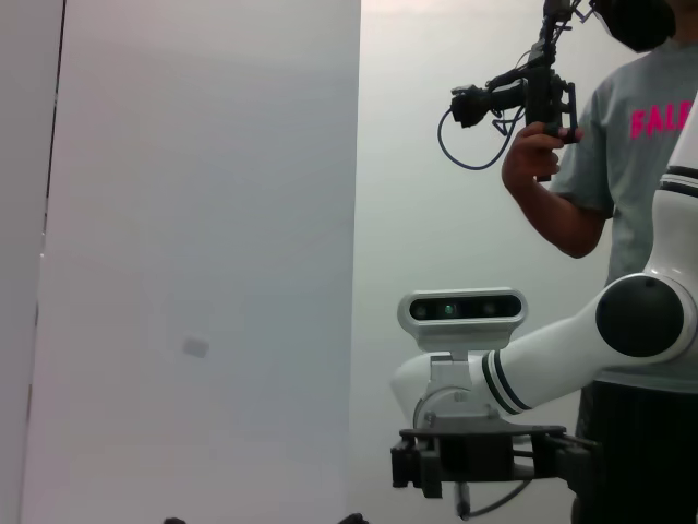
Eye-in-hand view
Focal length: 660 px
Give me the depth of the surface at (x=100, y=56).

The surface at (x=100, y=56) sits about 0.792 metres away.

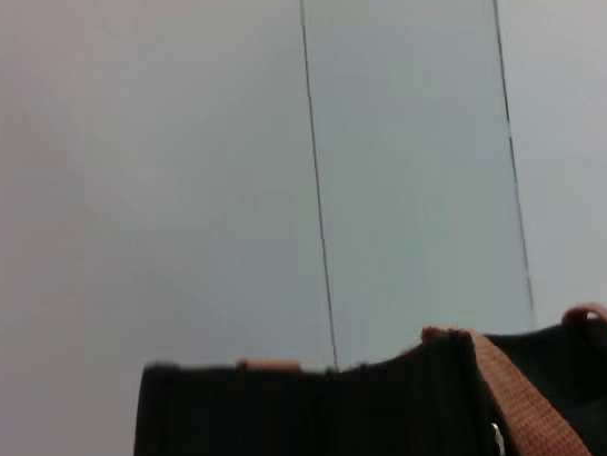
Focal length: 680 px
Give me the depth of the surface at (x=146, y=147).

The surface at (x=146, y=147) sits about 0.565 metres away.

